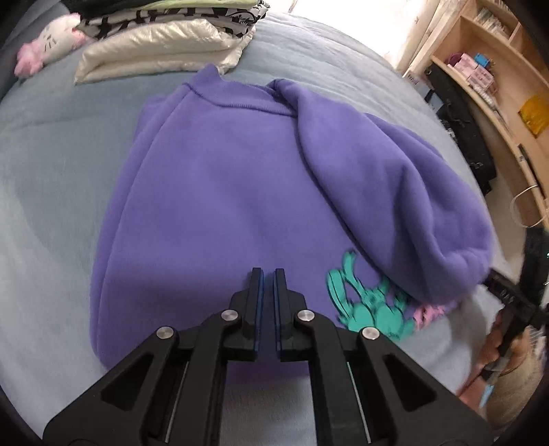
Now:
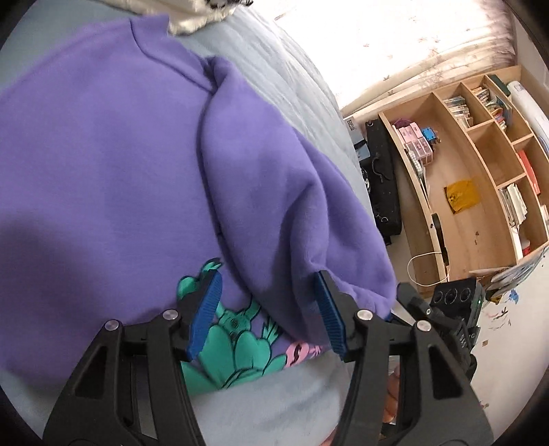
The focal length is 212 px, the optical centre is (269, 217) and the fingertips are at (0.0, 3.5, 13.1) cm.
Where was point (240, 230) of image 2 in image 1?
[361, 223]
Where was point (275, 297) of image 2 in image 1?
[400, 270]
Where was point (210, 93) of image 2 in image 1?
[292, 117]
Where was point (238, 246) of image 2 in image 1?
[364, 236]
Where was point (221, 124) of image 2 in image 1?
[316, 141]
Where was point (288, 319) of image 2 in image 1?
[414, 287]
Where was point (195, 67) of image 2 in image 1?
[265, 98]
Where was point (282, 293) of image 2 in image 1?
[406, 265]
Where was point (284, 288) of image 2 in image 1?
[407, 261]
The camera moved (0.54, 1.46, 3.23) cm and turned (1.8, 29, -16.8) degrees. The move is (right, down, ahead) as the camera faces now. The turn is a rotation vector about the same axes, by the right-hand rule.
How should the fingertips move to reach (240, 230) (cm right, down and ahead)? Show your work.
Same point in image 1: (361, 223)
Lens distortion: too large to triangulate
Estimated depth ≈ 14.2 cm
Right of the camera = (x - centre x) · depth / focal length = (240 - 269) · 14.2 / 212 = -1.9 cm
Down from the camera = (y - centre y) · depth / focal length = (230 - 217) · 14.2 / 212 = 0.9 cm
Offset = (right, down, depth) - fingertips = (-1.9, 0.9, 14.2) - (0.0, 3.5, 13.1) = (-1.9, -2.6, 1.1) cm
Is that point where the fingertips would close? no
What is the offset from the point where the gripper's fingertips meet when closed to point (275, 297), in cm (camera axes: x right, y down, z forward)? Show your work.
Same point in image 1: (400, 270)
Lens distortion: too large to triangulate
Estimated depth ≈ 14.2 cm
Right of the camera ≈ 0.4 cm
Down from the camera ≈ 5.6 cm
Offset = (right, down, depth) - fingertips = (0.4, 5.6, 14.2) - (0.0, 3.5, 13.1) = (0.4, 2.1, 1.1) cm
Is that point where the fingertips would close? no
